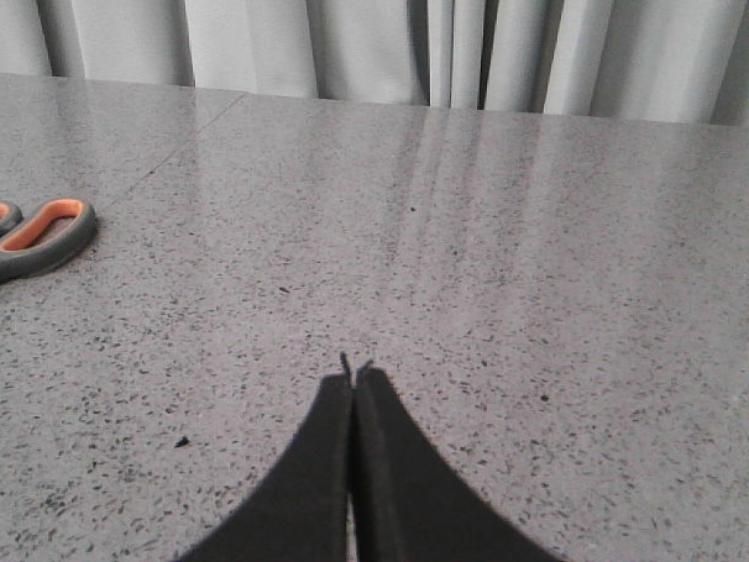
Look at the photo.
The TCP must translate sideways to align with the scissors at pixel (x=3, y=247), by 6.7 inches left.
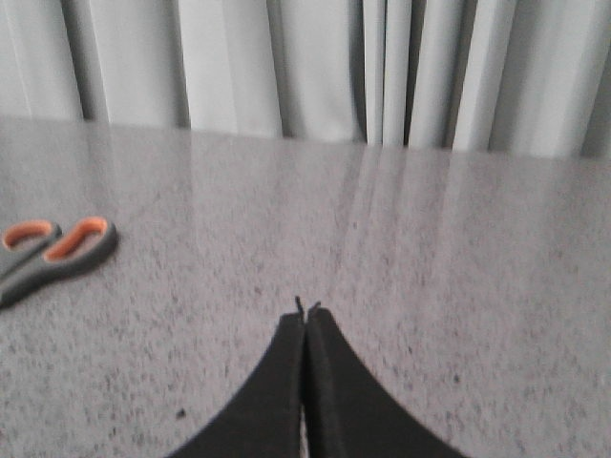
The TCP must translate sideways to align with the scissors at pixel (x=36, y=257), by 6.8 inches left.
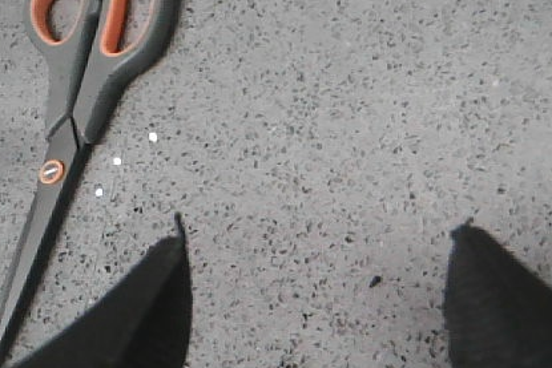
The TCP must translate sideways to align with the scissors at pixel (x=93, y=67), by 3.9 inches left.
